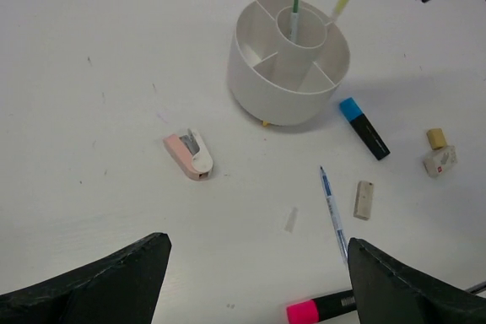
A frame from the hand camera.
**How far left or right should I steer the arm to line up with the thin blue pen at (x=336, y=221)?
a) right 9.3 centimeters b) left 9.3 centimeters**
a) right 9.3 centimeters

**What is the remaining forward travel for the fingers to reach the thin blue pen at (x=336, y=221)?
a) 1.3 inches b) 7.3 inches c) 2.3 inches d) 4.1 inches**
b) 7.3 inches

